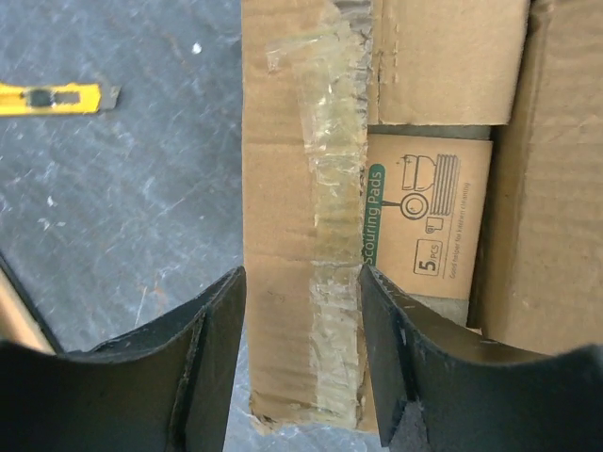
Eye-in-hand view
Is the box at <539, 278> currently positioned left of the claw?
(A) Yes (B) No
B
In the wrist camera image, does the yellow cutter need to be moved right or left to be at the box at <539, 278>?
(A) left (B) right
B
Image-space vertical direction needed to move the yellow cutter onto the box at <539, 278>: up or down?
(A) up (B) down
B
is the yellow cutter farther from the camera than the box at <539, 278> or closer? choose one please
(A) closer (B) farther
B
